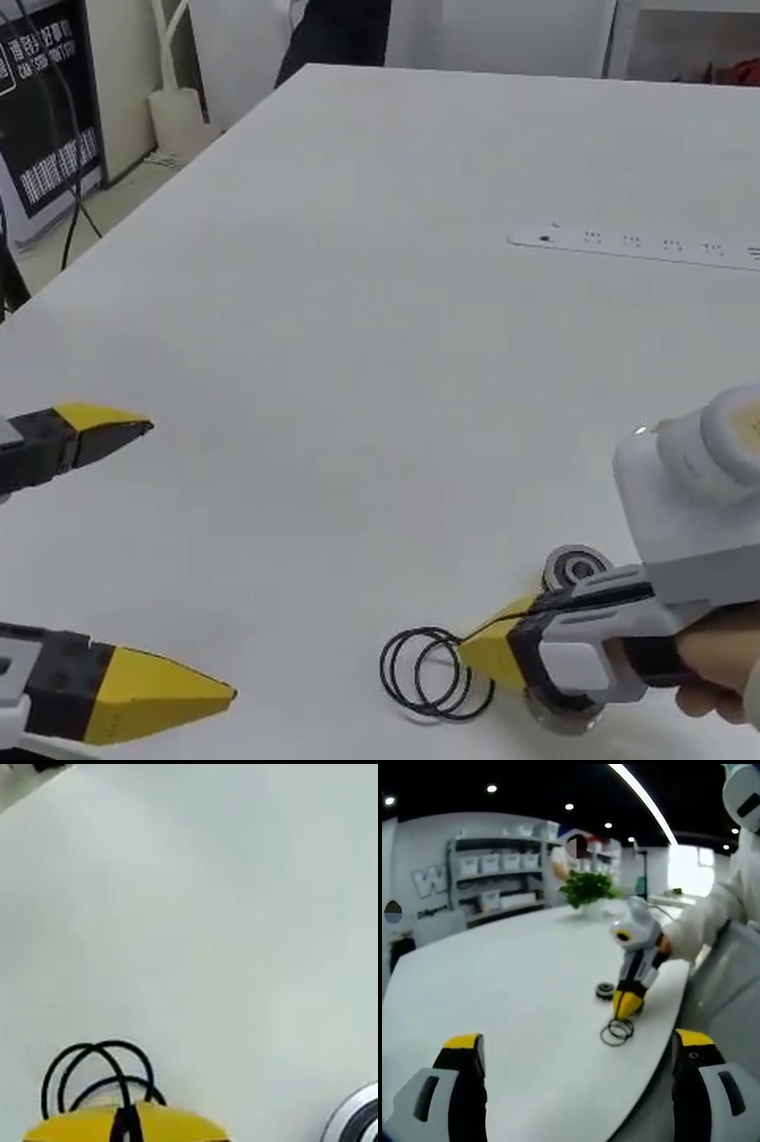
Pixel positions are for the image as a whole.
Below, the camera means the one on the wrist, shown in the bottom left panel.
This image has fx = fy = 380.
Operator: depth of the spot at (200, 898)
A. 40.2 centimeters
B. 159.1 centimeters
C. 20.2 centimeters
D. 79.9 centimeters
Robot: C
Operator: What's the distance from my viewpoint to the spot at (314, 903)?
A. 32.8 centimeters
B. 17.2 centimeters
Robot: B
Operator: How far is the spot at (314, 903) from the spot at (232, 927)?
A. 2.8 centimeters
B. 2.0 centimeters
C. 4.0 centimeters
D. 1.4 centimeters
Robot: C
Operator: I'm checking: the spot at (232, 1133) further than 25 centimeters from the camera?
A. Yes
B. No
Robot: B
